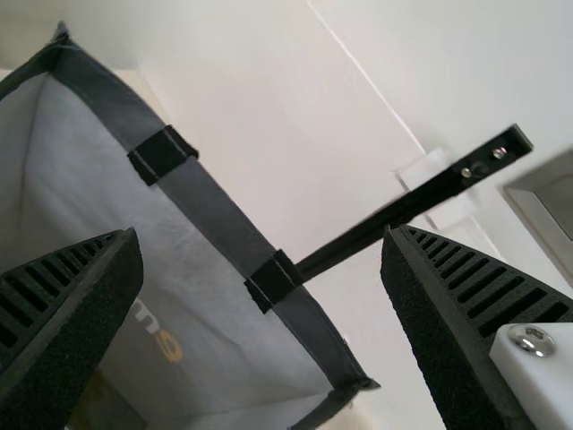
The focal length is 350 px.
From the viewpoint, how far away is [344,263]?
0.634 metres

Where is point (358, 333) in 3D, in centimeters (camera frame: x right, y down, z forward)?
(13.6, 22.6, 66.7)

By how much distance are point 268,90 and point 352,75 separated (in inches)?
6.37

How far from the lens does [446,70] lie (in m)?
0.582

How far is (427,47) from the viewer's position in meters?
0.585

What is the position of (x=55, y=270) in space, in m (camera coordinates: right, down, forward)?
(-0.058, 0.014, 0.087)

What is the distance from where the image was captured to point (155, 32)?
74.0 cm

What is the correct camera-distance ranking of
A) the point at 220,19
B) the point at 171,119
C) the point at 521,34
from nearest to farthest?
the point at 521,34 → the point at 220,19 → the point at 171,119

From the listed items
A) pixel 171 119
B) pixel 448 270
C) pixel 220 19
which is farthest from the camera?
pixel 171 119

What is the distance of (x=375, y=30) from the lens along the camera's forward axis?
621 mm

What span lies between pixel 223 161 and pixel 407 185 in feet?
1.271

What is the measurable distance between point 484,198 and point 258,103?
43.8 cm

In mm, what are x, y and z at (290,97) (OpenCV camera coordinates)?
(6, -198, 592)

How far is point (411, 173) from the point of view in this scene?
1.651ft

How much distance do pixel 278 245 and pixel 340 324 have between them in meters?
0.196

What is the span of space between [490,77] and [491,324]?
0.605 metres

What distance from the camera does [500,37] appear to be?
1.731 feet

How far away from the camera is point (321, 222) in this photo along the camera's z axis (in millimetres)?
635

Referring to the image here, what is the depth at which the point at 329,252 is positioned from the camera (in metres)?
0.642

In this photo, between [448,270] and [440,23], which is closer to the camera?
[448,270]

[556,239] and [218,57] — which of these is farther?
[218,57]

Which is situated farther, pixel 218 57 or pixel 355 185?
pixel 218 57

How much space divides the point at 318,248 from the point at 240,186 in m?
0.208
